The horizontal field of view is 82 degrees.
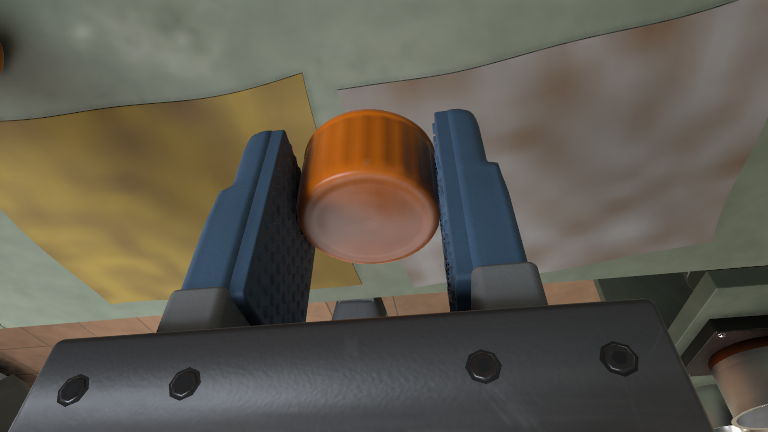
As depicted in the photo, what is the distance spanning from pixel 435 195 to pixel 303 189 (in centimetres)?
3.4

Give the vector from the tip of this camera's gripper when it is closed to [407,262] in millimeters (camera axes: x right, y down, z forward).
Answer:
(25, 54, 267)

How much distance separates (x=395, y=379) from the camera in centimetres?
6.2

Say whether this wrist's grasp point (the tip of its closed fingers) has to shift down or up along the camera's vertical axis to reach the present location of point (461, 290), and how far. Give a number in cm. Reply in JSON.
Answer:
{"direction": "down", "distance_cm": 2.6}

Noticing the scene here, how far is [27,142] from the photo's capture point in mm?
298

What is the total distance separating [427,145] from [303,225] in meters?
0.040

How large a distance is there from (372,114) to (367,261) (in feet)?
0.138

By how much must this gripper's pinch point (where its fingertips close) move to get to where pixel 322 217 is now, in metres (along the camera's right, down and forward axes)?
(-0.012, 0.013, -0.013)

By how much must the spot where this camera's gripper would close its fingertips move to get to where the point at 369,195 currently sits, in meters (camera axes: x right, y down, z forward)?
(0.001, 0.008, -0.019)

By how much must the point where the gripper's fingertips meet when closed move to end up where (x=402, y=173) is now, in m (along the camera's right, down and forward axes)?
(0.009, 0.002, -0.023)

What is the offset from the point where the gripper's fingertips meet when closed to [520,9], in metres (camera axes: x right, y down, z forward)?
(0.076, -0.096, 0.104)

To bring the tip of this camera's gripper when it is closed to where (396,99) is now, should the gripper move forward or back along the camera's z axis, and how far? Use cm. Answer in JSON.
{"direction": "forward", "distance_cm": 14.3}

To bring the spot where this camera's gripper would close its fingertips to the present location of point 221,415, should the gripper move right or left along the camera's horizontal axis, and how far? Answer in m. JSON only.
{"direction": "left", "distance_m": 0.018}

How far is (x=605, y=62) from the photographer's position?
25.5 cm

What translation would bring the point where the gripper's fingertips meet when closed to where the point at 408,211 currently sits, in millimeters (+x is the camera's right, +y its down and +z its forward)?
(11, 11, -15)

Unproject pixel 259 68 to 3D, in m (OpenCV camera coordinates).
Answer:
(-0.072, -0.086, 0.260)

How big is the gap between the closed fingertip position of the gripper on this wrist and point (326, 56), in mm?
149

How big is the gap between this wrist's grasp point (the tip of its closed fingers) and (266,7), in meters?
0.152

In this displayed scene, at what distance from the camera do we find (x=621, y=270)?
410mm

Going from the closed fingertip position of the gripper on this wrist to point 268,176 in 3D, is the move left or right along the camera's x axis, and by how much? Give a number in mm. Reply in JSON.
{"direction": "left", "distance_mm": 23}
